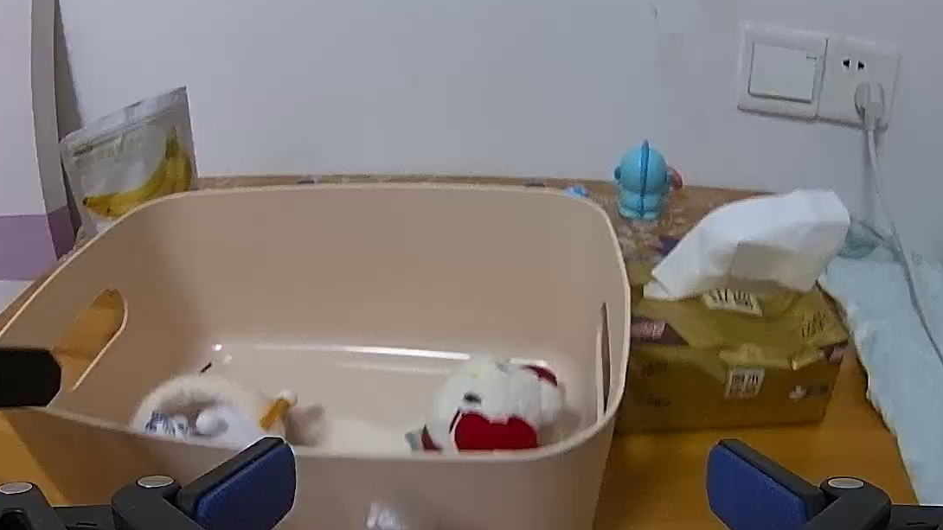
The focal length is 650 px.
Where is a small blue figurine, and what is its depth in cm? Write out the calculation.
Location: (643, 176)
Opposite edges: (614, 170), (668, 192)
Size in the image = sqrt((668 - 614)^2 + (192 - 170)^2) = 58 px
Physical size: about 5.2 cm
Depth = focal length * physical size / size in the image = 650 * 5.2 / 58 = 58.3 cm
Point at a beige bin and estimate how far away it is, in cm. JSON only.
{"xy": [349, 297], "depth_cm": 40.1}
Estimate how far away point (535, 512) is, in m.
0.210
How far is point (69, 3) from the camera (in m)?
0.586
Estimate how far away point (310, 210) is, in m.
0.372
